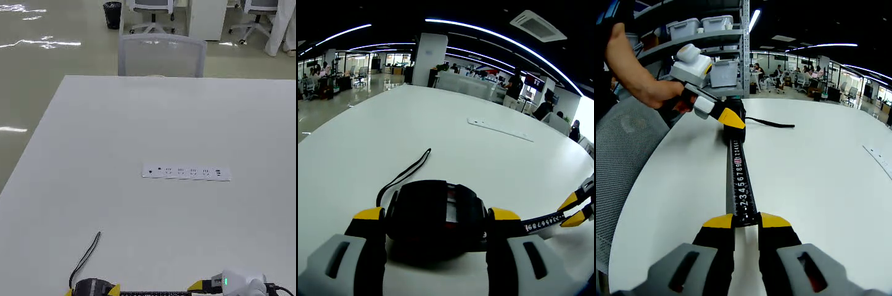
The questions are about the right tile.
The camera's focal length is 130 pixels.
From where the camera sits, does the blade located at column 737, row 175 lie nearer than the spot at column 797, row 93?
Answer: Yes.
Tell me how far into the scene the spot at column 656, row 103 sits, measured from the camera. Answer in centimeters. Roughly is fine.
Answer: Approximately 21 cm.
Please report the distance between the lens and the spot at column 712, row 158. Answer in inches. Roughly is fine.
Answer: Approximately 10 in.
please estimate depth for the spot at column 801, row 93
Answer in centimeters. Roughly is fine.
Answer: Approximately 426 cm.
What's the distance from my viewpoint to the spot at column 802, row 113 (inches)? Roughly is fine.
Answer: Approximately 18 in.
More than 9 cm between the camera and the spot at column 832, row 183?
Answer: Yes.
